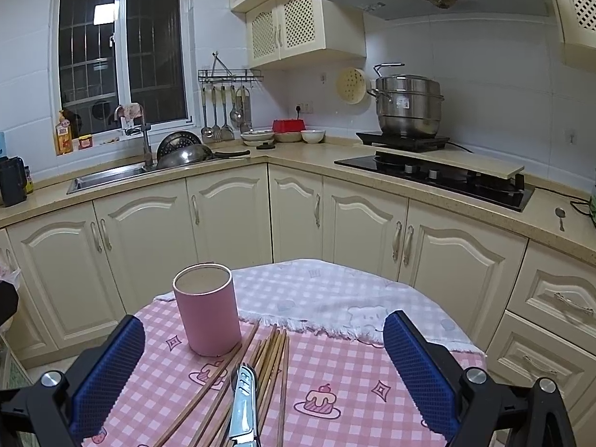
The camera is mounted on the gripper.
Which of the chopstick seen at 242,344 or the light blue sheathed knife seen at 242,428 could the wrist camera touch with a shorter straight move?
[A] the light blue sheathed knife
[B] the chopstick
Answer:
A
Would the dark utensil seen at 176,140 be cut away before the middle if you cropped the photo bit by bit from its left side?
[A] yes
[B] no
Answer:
A
